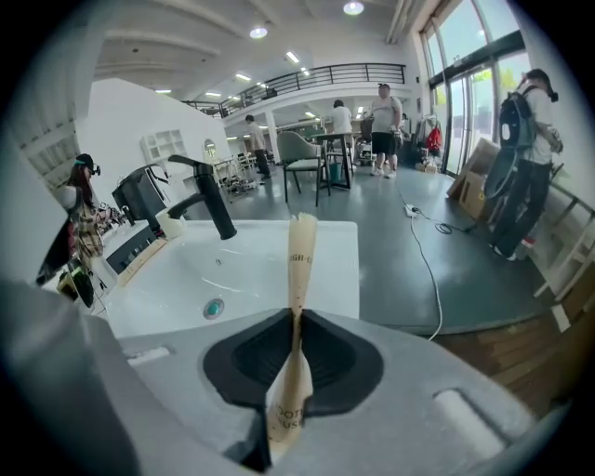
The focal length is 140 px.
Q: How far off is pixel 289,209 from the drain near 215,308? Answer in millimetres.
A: 1374
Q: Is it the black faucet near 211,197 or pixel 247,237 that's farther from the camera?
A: pixel 247,237
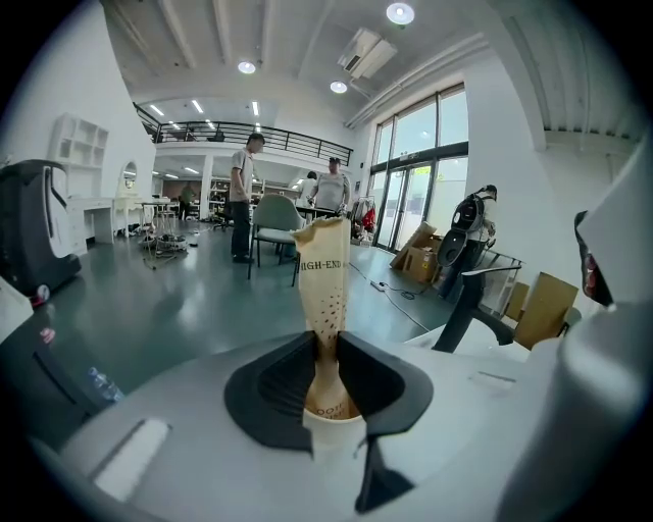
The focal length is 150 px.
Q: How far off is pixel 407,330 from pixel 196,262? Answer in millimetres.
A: 2232
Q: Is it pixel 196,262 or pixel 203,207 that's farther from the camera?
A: pixel 203,207
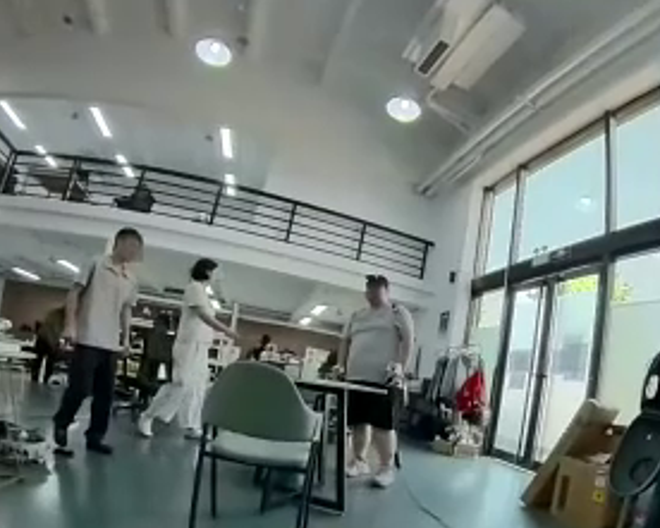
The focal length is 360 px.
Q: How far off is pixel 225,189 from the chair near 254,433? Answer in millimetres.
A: 6019
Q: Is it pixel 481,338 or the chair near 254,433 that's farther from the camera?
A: pixel 481,338
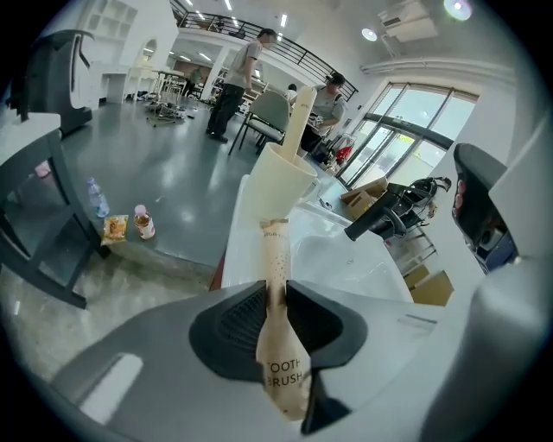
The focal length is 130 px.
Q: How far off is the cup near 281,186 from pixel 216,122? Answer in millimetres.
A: 1919
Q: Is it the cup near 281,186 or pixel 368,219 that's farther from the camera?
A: pixel 368,219
